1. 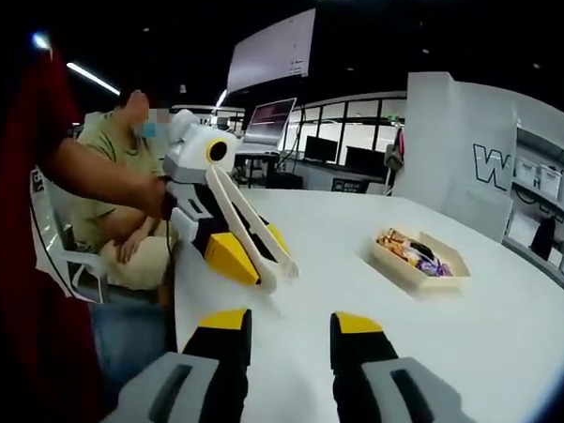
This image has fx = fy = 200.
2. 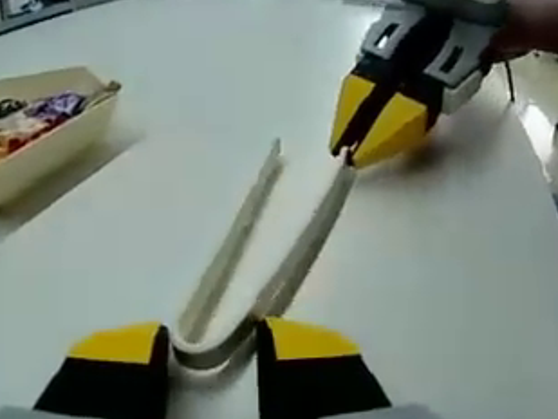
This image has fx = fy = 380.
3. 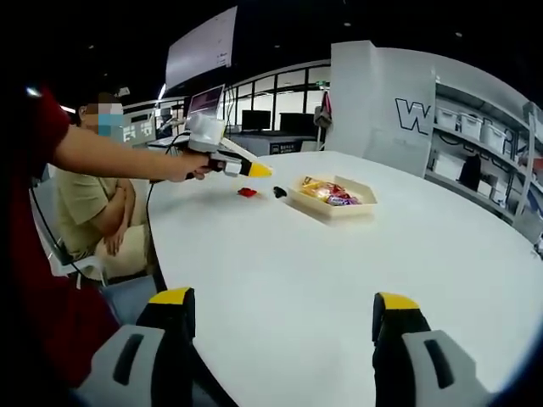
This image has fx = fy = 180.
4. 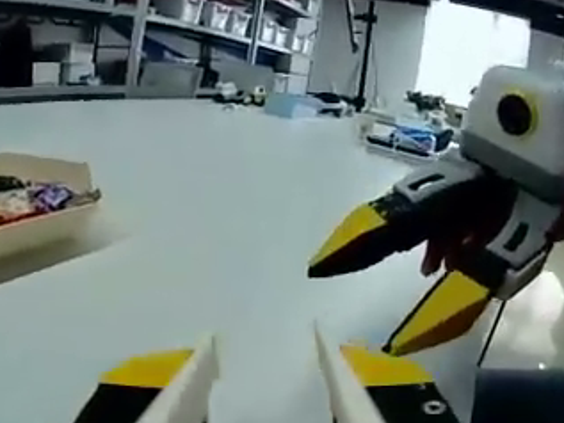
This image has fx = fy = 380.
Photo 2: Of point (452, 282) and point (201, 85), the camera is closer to point (452, 282).
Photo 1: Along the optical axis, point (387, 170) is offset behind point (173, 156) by 2253 mm.
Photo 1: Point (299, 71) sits 569 mm from the camera.
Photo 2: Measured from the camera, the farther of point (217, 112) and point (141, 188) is point (217, 112).
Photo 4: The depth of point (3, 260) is 213 mm.
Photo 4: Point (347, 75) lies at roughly 5375 mm from the camera.
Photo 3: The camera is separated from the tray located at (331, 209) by 324 mm.
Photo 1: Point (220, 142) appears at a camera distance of 189 mm.
